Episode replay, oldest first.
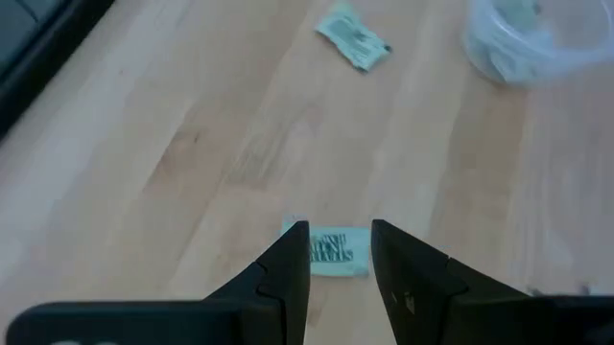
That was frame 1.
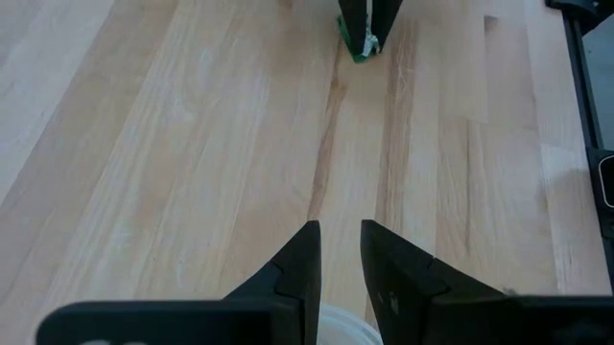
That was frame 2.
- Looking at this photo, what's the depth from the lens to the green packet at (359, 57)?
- About 263 mm.
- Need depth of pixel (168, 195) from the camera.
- About 201 mm.
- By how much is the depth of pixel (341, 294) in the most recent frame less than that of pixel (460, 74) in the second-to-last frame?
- 42 mm.
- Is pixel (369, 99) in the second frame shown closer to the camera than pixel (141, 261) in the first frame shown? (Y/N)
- N.
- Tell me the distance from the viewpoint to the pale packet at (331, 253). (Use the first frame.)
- About 189 mm.
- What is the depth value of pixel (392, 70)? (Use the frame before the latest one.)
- About 237 mm.
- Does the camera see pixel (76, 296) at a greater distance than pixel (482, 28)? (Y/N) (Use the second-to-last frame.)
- N.
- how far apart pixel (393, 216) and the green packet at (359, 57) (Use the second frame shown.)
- About 138 mm.
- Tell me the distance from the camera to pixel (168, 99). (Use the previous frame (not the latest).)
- About 226 mm.
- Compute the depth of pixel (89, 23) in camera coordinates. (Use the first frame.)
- About 246 mm.
